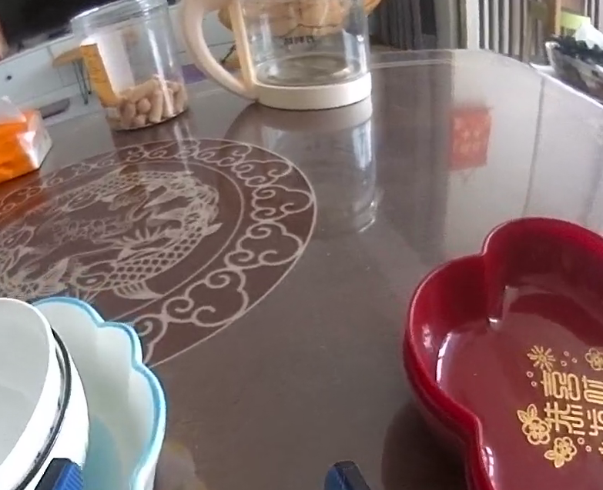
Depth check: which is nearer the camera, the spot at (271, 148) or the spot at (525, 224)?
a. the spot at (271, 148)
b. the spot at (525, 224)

b. the spot at (525, 224)

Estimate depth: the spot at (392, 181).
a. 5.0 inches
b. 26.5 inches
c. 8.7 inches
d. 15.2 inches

d. 15.2 inches

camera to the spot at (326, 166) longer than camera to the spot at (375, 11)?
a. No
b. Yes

a. No

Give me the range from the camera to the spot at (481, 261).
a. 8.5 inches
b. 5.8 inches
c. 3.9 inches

a. 8.5 inches

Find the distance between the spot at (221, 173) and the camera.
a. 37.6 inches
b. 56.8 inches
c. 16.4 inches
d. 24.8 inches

c. 16.4 inches

